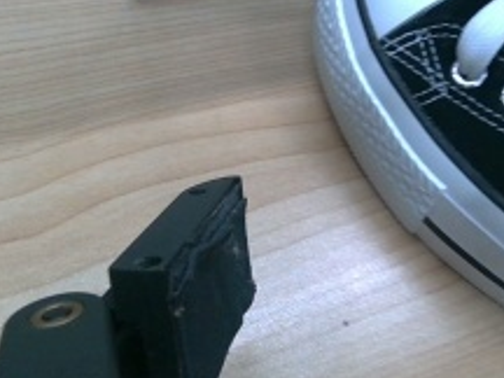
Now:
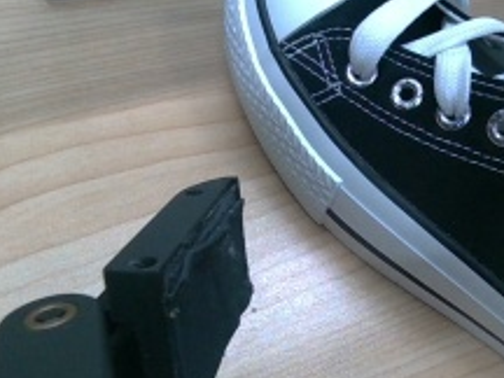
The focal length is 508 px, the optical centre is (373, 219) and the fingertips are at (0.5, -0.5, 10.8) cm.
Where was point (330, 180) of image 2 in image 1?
[432, 187]
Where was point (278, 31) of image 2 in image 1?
[379, 27]
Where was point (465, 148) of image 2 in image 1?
out of view
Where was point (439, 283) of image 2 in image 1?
out of view
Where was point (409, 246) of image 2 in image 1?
out of view
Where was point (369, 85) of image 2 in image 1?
[478, 85]
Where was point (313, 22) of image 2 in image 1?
[417, 17]
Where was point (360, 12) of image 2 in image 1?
[467, 8]
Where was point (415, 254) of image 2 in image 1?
out of view
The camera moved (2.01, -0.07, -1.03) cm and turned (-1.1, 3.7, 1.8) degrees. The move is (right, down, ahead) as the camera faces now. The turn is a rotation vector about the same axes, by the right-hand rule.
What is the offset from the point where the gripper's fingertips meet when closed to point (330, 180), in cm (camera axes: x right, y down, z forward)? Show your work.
Match in image 1: (432, 187)
Lens distortion: small
With the camera's turn undone = (432, 187) rotated by (1.1, -3.7, -1.8) degrees = (398, 176)
Parallax in x = 398 - 330 = 68 px
Pixels from centre = 398 - 373 = 25 px
Depth = (focal length * move right - pixels from centre * move ahead) / parallax = (508 * 2.01 - 25 * (-1.03)) / 68 = (1021.08 - (-25.75)) / 68 = 1046.83 / 68 = 15.4 cm
Right of the camera = (x - centre x) * depth / focal length = (330 - 373) * 15.4 / 508 = -1.3 cm
Down from the camera = (y - centre y) * depth / focal length = (180 - 219) * 15.4 / 508 = -1.2 cm
From the fingertips = (right, down, depth) - fingertips = (-1.3, -1.2, 15.4) - (0.5, -0.5, 10.8) = (-1.8, -0.7, 4.6) cm
Would closing now pinch that exact spot? no
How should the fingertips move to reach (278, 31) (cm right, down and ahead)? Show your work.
Match in image 1: (379, 27)
Lens distortion: small
With the camera's turn undone = (379, 27) rotated by (1.1, -3.7, -1.8) degrees = (340, 16)
Parallax in x = 340 - 278 = 62 px
Pixels from centre = 340 - 373 = -33 px
Depth = (focal length * move right - pixels from centre * move ahead) / parallax = (508 * 2.01 - (-33) * (-1.03)) / 62 = (1021.08 - 33.99) / 62 = 987.09 / 62 = 15.9 cm
Right of the camera = (x - centre x) * depth / focal length = (278 - 373) * 15.9 / 508 = -3.0 cm
Down from the camera = (y - centre y) * depth / focal length = (31 - 219) * 15.9 / 508 = -5.9 cm
From the fingertips = (right, down, depth) - fingertips = (-3.0, -5.9, 15.9) - (0.5, -0.5, 10.8) = (-3.5, -5.4, 5.1) cm
Would closing now pinch that exact spot? no
